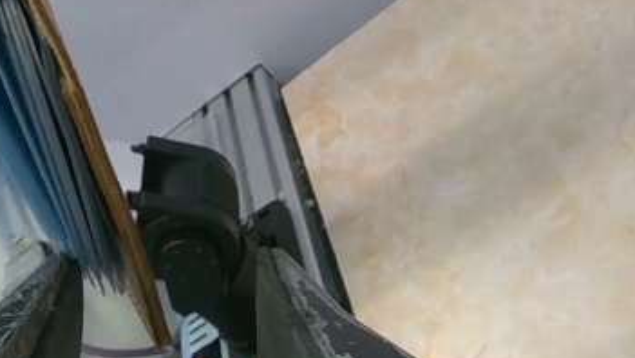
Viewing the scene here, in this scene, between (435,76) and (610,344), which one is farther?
(435,76)

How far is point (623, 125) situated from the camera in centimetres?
49.0

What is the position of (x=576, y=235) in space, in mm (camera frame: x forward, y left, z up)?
(464, -141, -31)

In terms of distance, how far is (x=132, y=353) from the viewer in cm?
62.4

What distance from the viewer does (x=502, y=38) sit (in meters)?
0.602

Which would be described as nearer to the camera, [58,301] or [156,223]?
[58,301]

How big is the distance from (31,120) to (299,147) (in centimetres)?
55.3

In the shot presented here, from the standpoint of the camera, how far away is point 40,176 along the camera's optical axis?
0.411 feet

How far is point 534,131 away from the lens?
0.529 metres

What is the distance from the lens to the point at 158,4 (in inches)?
28.96

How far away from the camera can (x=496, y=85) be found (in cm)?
57.5

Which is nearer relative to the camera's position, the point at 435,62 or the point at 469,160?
the point at 469,160

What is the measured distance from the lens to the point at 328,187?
62.1cm

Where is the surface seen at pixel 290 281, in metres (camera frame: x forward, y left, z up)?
(0.124, 0.005, -0.016)

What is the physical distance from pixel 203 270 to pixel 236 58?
1.174 ft

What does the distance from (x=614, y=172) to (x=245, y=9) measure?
1.319 feet

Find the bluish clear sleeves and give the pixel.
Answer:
(29, 125)

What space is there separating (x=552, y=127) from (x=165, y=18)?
39.1 centimetres
